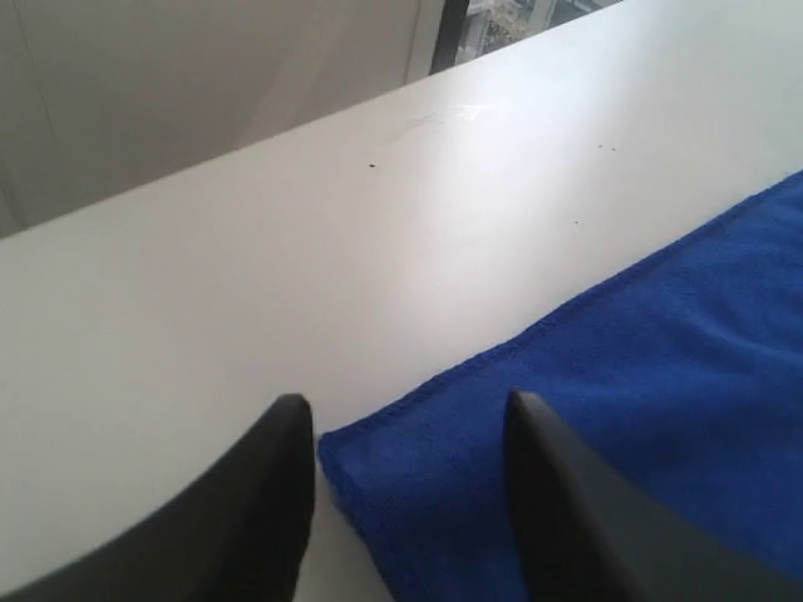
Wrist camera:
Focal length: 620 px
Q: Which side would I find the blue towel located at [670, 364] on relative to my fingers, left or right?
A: right
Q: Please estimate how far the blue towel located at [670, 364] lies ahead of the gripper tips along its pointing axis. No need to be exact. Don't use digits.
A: ten centimetres
